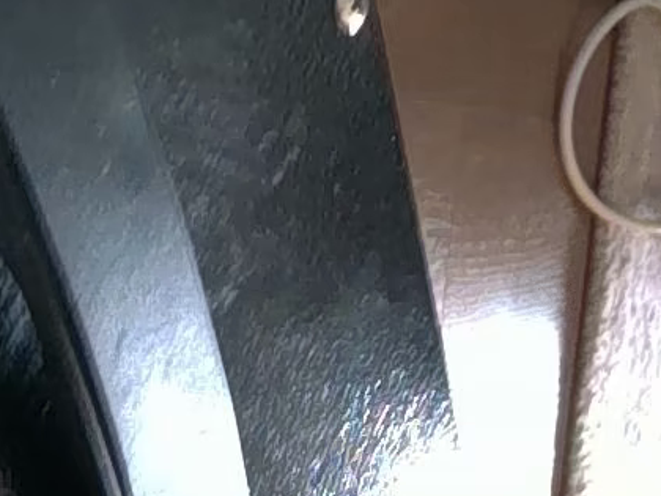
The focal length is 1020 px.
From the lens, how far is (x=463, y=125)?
451 mm

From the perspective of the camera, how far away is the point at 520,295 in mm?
509

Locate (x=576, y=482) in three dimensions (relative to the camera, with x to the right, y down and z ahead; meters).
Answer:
(0.135, 0.131, 0.578)

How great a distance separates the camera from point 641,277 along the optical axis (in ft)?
1.949

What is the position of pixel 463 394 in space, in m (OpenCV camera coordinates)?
(0.060, 0.069, 0.483)

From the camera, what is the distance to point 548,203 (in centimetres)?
51.6

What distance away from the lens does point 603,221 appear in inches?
21.79

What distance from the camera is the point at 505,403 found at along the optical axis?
0.514 m

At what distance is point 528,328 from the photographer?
1.705ft

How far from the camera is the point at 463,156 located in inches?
17.89

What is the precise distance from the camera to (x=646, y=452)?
0.640 metres

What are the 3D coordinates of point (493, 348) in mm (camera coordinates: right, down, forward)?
(76, 49, 496)
